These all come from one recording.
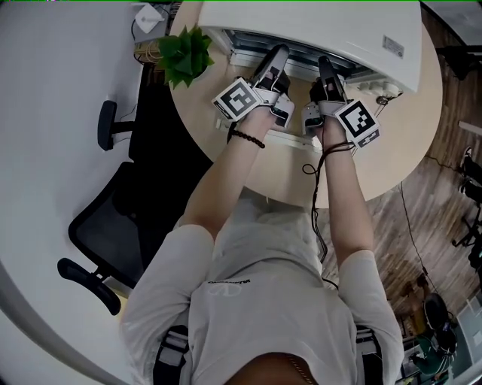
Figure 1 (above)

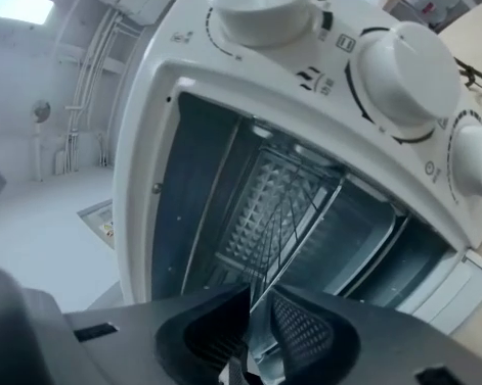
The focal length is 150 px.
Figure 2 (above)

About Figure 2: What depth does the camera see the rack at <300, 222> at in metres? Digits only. 0.303
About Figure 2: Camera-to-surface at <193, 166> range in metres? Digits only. 0.113
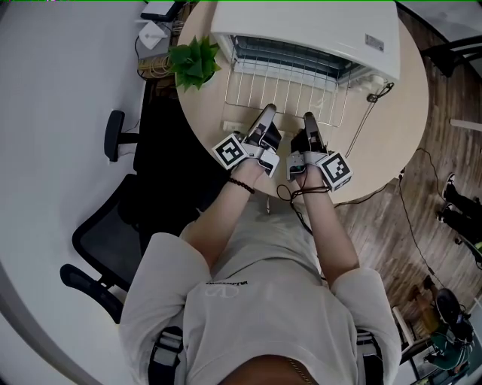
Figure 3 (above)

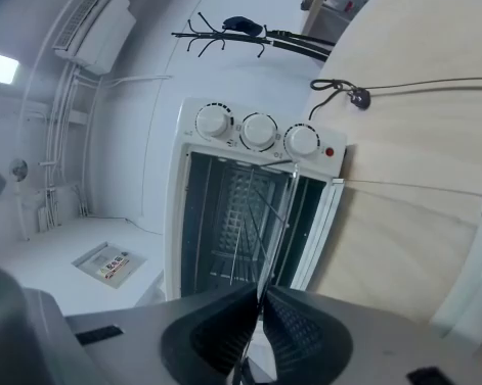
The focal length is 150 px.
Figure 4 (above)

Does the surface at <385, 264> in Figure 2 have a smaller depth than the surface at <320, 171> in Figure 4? Yes
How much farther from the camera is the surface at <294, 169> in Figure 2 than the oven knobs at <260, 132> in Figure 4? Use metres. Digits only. 0.097
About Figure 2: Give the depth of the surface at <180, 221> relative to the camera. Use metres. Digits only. 0.130
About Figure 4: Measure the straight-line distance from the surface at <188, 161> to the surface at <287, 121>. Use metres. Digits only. 0.153
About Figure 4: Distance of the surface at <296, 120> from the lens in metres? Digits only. 0.200
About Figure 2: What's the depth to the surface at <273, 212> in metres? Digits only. 0.319
